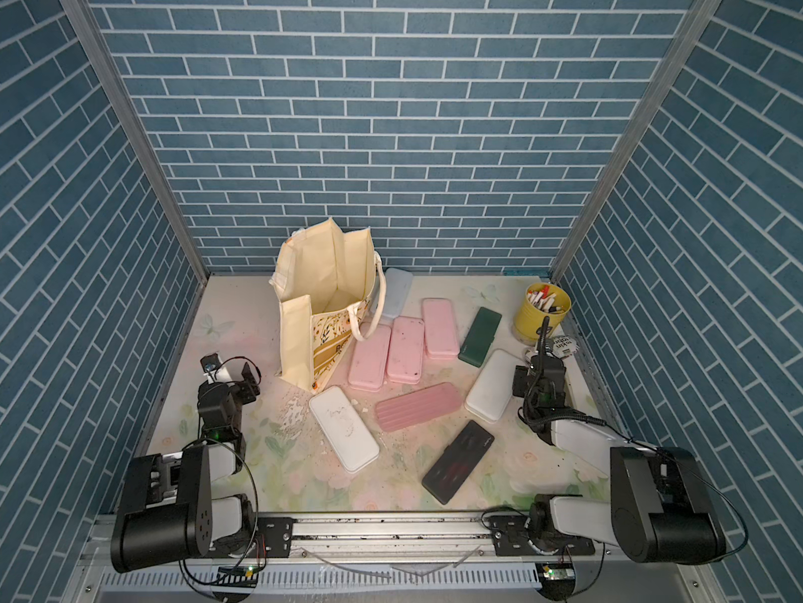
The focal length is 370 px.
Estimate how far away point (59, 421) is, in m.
0.683
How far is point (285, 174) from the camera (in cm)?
99.3
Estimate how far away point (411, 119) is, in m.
0.880
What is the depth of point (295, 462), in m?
0.851
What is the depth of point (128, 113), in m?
0.846
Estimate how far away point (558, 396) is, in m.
0.711
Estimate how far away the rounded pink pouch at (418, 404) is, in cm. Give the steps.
Edges: (377, 419), (459, 390)
True span ~ 22.9 cm
Span in pixels = sqrt((459 - 377)**2 + (419 - 390)**2) = 87 px
Distance = focal length * true span / span in pixels = 370 * 22.9 / 87 = 97.4 cm
